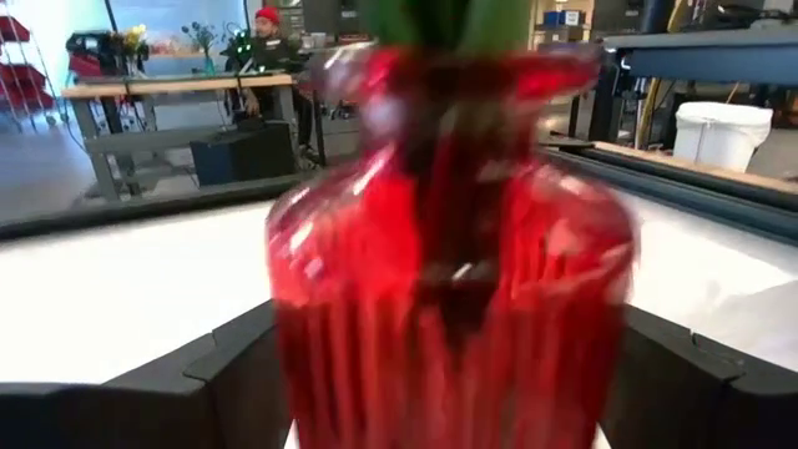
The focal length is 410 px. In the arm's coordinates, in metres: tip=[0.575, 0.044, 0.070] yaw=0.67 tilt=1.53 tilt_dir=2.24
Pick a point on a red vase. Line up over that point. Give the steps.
Red vase: pixel (451, 262)
Spot straight below the gripper: below the picture
Offset right in the picture ≈ -0.003 m
Offset up in the picture ≈ -0.036 m (as if seen from straight overhead; perspective puts the point's pixel above the landing spot)
Picture right, in the arm's axes = (cos(yaw), sin(yaw)) = (cos(0.67), sin(0.67)) = (0.784, 0.621)
Picture up, in the arm's axes = (-sin(yaw), cos(yaw)) = (-0.621, 0.784)
Move = offset right * picture right + offset up * picture up = -0.003 * (0.784, 0.621) + (-0.036) * (-0.621, 0.784) = (0.020, -0.030) m
New position = tip + move = (0.575, 0.044) + (0.020, -0.030) = (0.595, 0.014) m
Distance to move = sqrt(0.020^2 + (-0.030)^2) = 0.036 m
Lined up to begin with (within 0.02 m)? 0.036 >= 0.02, so no
